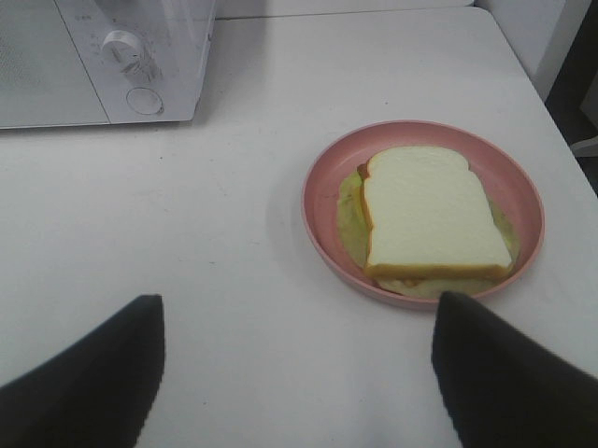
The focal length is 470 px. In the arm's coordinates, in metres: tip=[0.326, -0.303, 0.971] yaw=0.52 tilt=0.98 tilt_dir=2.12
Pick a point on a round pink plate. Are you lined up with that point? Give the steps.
Round pink plate: pixel (322, 201)
Spot straight below the gripper: below the image
Offset right in the image ~ 0.020 m
Offset up in the image ~ 0.216 m
Image right, in the arm's axes = (cos(yaw), sin(yaw)) = (cos(0.52), sin(0.52)) = (0.868, 0.497)
Image up, in the arm's axes = (-sin(yaw), cos(yaw)) = (-0.497, 0.868)
Move = offset right * image right + offset up * image up = 0.020 * (0.868, 0.497) + 0.216 * (-0.497, 0.868) = (-0.090, 0.197) m
Goal = tip + move = (0.326, -0.303) + (-0.090, 0.197) = (0.236, -0.106) m
Distance to move = sqrt((-0.090)**2 + 0.197**2) = 0.217 m
Lined up (within 0.02 m)? 0.217 >= 0.02, so no
